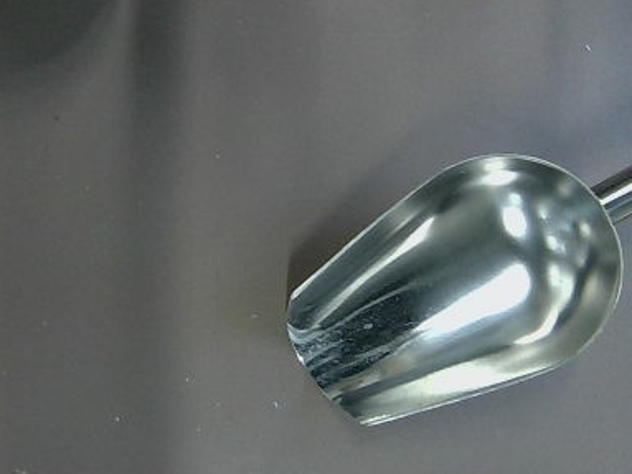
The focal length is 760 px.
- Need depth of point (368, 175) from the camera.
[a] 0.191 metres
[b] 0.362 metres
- b
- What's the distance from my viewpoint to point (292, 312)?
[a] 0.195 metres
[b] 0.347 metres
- b
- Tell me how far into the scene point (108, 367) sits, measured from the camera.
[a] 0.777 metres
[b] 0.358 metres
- b
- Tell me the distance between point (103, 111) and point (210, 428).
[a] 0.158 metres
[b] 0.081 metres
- a
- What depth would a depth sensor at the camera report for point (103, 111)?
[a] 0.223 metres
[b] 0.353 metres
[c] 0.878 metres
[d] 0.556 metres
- b
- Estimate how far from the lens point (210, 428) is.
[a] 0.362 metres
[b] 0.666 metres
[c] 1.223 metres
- a
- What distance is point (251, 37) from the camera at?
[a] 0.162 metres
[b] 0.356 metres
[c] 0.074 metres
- b
